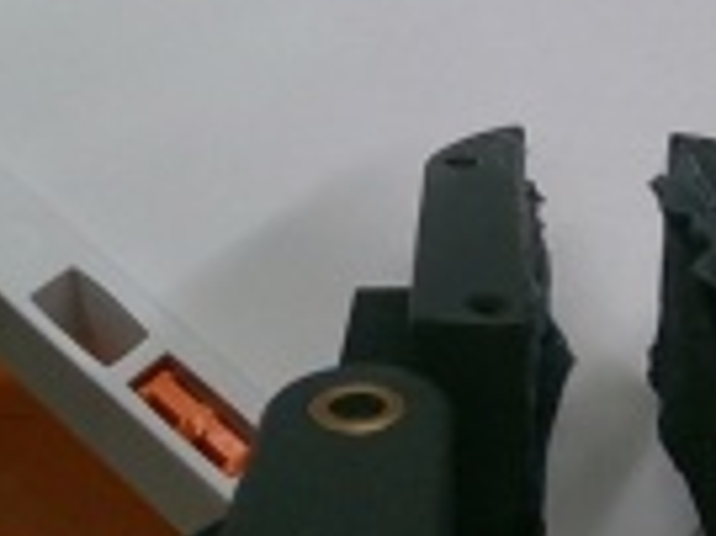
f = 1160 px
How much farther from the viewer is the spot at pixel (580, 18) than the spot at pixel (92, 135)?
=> 0.9 in
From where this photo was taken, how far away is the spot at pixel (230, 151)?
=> 4.7 in
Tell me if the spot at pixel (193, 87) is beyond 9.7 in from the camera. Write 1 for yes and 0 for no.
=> 0
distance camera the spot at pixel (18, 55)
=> 4.8 in
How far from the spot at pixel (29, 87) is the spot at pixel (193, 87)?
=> 0.6 in
